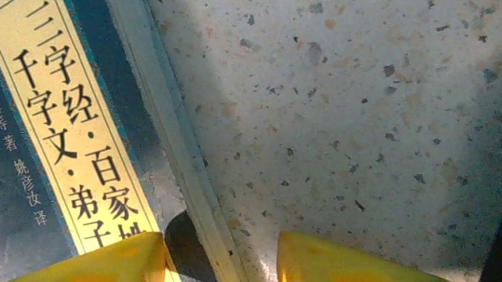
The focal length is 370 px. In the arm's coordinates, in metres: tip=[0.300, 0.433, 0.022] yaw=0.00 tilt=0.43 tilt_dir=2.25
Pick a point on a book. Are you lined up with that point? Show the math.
Book: pixel (20, 101)
Where the gripper would land: (221, 249)
Error right in the picture ≈ -0.055 m
Error up in the picture ≈ 0.037 m
Picture right, in the arm's axes = (cos(yaw), sin(yaw)) = (cos(0.00), sin(0.00)) = (1.000, 0.000)
Picture up, in the arm's axes = (-sin(yaw), cos(yaw)) = (0.000, 1.000)
Move = error right * picture right + error up * picture up = -0.055 * (1.000, 0.000) + 0.037 * (0.000, 1.000) = (-0.055, 0.037) m
New position = tip + move = (0.300, 0.433) + (-0.055, 0.037) = (0.245, 0.470) m
Length of the move = sqrt((-0.055)^2 + 0.037^2) = 0.066 m
Lined up (within 0.02 m)? 0.066 >= 0.02, so no
